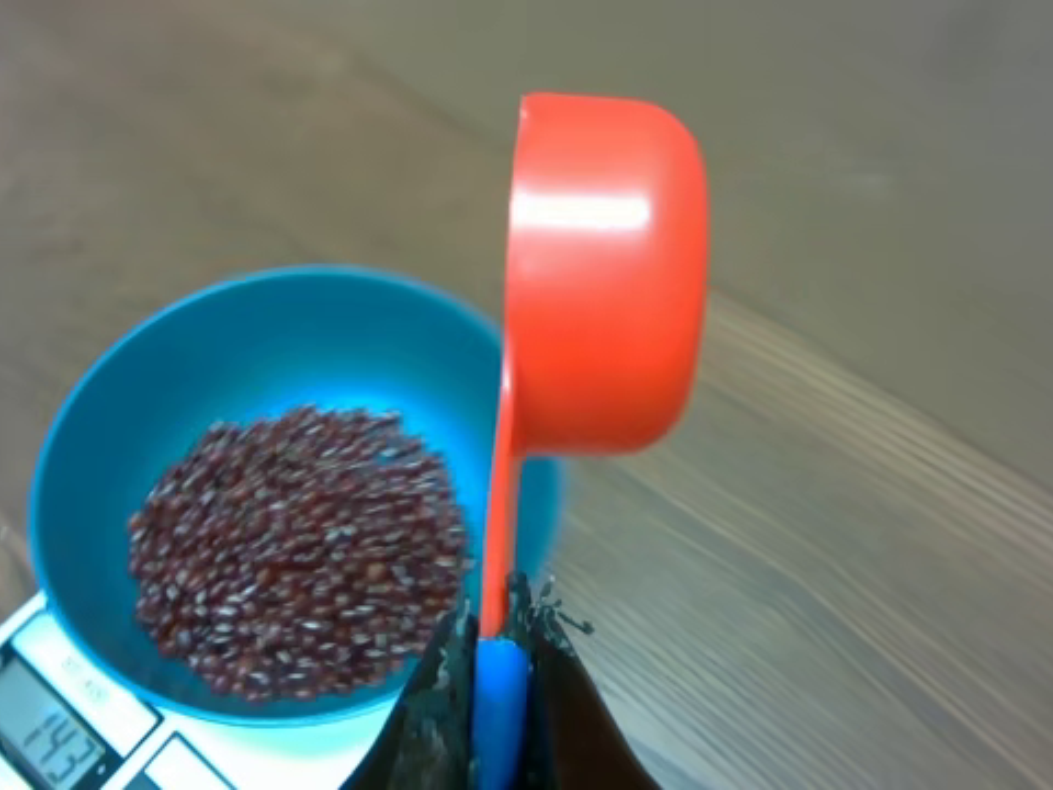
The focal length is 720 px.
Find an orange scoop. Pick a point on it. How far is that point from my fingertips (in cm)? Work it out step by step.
Where the fingertips would meet: pixel (519, 653), depth ≈ 9.5 cm
Orange scoop: pixel (606, 227), depth ≈ 9.9 cm
Ahead = object depth − fingertip depth = 9.9 − 9.5 = 0.4 cm
Right of the fingertips ≈ 1.2 cm
Down from the fingertips ≈ -5.8 cm
Straight-line distance = √(ahead² + right² + down²) = √(0.4² + 1.2² + (-5.8)²) = 5.9 cm
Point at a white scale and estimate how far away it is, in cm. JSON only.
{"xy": [27, 723], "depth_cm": 25.5}
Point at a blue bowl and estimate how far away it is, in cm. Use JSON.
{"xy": [330, 336], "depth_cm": 29.9}
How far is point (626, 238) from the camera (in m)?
0.10
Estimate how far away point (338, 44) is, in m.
0.56
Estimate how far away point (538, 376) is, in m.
0.10
